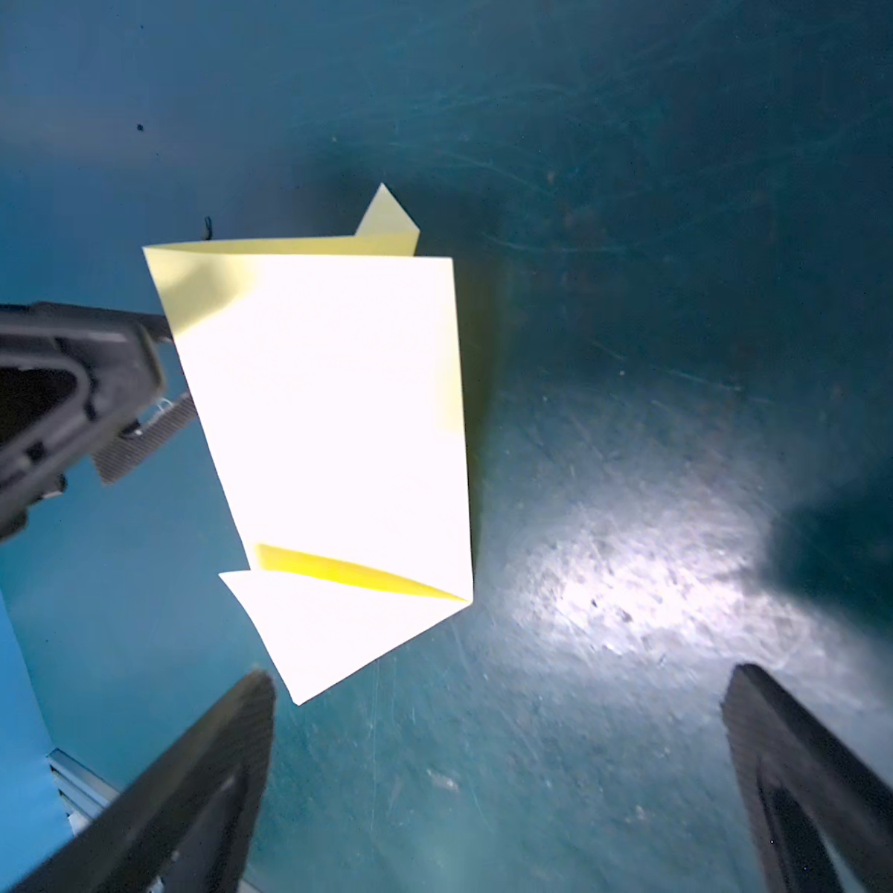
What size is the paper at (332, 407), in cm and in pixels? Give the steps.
Real size ≈ 13.4 cm
Edges: (293, 239), (390, 649)
Size in pixels = √((390 - 293)² + (649 - 239)²) = 421 px
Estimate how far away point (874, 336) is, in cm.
9.2
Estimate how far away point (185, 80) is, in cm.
18.0
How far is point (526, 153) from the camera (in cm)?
11.8
